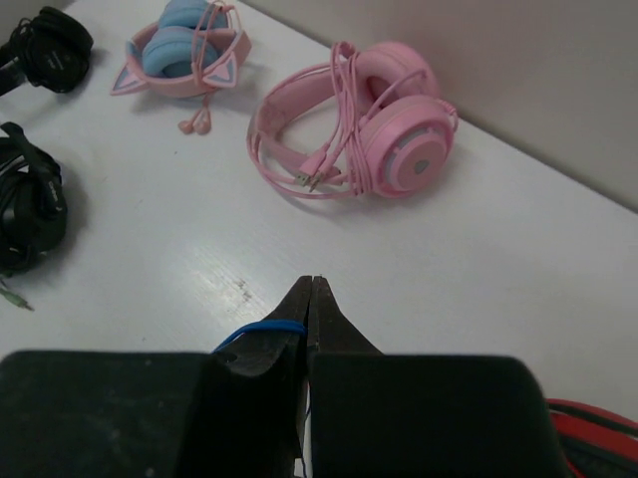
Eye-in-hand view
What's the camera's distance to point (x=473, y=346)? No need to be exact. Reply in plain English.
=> The depth is 37 cm.
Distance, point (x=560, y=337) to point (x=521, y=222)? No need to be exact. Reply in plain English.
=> 12 cm or so.
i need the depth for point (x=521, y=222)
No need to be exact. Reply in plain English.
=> Close to 41 cm.
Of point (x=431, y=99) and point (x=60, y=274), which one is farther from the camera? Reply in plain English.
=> Point (x=60, y=274) is the more distant one.
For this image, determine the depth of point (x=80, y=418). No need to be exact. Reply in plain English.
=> I'd estimate 3 cm.
